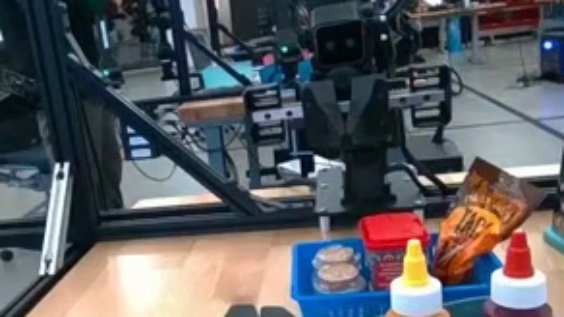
depth of pixel 539,29 (cm): 552.5
camera range to pixel 327,256 (cm): 51.4
range pixel 518,200 to pixel 107,250 (cm): 48.1
pixel 518,200 depth estimate (cm): 48.5
pixel 43,70 depth (cm): 74.2
nearest to cam (pixel 107,250|pixel 182,55): pixel 107,250
pixel 350,24 distance from lens (cm): 59.8
